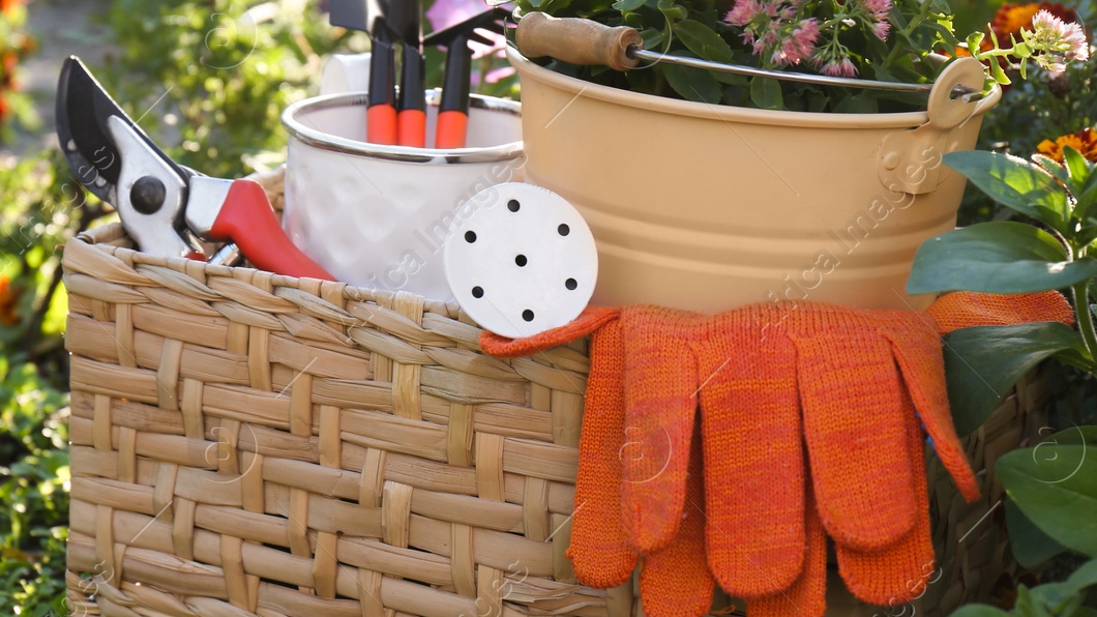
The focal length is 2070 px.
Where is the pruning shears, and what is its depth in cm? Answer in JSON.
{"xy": [165, 186], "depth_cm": 95.4}
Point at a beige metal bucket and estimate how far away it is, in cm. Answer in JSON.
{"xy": [749, 189], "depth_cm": 83.3}
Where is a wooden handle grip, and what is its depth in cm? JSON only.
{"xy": [577, 40], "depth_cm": 84.2}
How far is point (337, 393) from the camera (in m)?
0.912
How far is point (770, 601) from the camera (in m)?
0.834
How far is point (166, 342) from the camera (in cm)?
94.1
